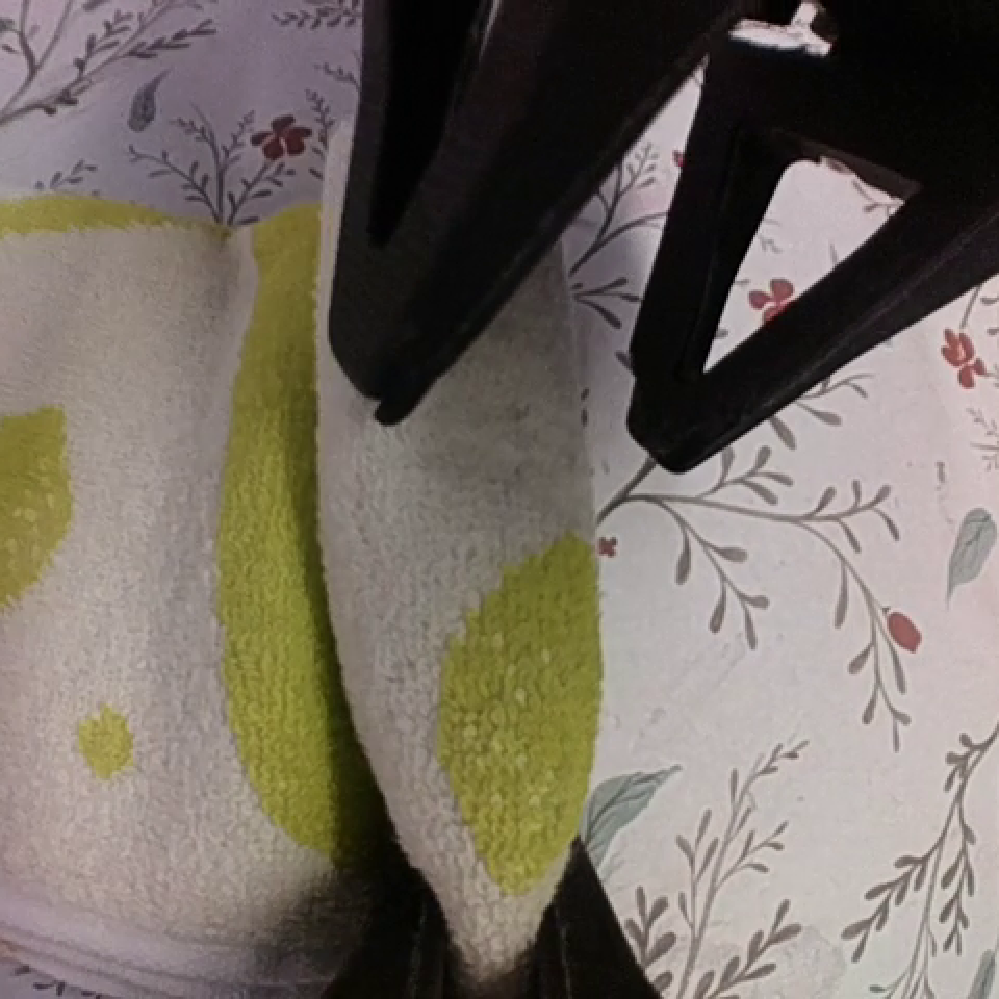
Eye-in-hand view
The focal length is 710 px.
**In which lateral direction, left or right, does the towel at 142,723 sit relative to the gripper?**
Relative to my fingers, the towel at 142,723 is on my left.

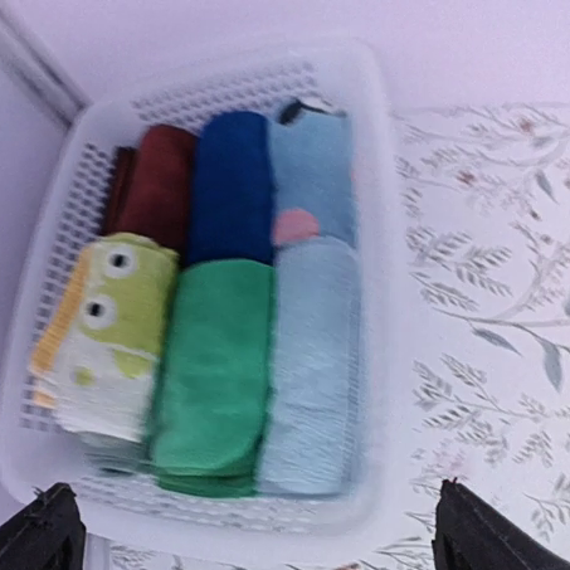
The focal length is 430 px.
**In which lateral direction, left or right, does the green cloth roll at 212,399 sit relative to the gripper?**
Relative to my fingers, the green cloth roll at 212,399 is on my left.

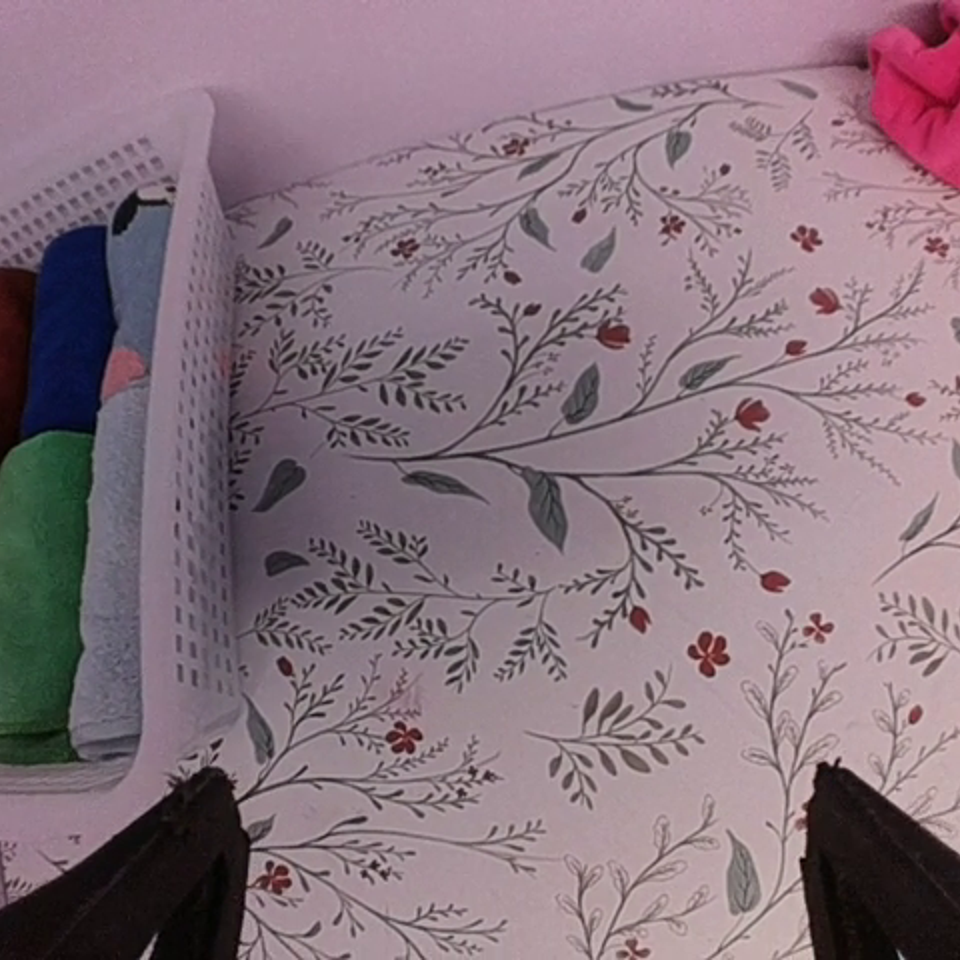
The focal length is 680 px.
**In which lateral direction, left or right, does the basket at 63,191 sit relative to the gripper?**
Relative to my fingers, the basket at 63,191 is on my left.

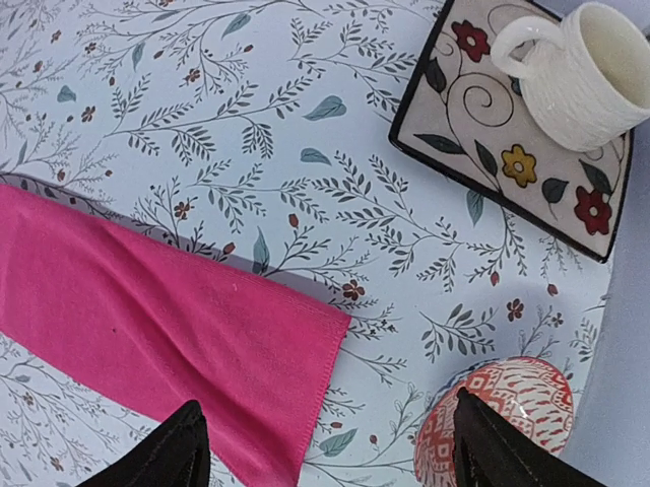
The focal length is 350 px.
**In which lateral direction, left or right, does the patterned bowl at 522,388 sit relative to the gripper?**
Relative to my fingers, the patterned bowl at 522,388 is on my right.

